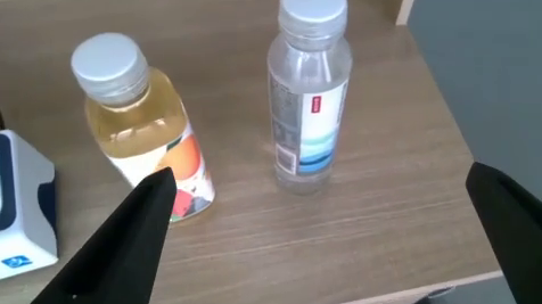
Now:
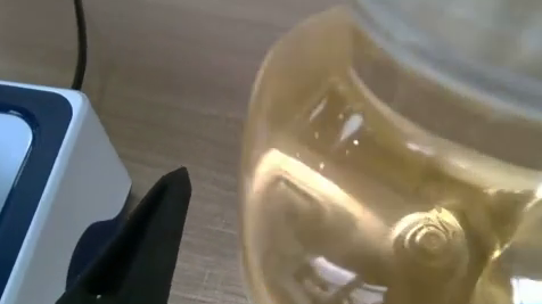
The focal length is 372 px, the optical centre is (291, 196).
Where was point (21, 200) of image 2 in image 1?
[6, 179]
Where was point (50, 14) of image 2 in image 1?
out of view
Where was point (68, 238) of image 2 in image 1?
[32, 189]
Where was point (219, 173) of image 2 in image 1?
[97, 145]
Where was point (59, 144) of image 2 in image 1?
[10, 153]
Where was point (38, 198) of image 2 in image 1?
[12, 176]
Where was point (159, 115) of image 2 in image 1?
[54, 127]
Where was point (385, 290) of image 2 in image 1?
hidden
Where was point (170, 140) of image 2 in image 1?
[65, 138]
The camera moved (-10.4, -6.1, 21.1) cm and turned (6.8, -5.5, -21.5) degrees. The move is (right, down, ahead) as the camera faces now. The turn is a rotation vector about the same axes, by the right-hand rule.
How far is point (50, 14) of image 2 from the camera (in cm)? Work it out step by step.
Same point in image 1: out of view, so can't triangulate
Estimated depth ~ 26.2 cm
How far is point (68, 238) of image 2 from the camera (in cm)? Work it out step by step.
Same point in image 1: (32, 189)
Lens distortion: small
Without the rotation = (32, 189) rotated by (-6.8, 5.5, 21.5) degrees = (94, 149)
Parallax in y = 149 - 238 = -89 px
Pixels from centre = 149 - 196 = -47 px
Depth = (focal length * move down - pixels from centre * move ahead) / parallax = (372 * (-6.1) - (-47) * 21.1) / (-89) = (-2269.2 - (-991.7)) / (-89) = -1277.5 / (-89) = 14.4 cm
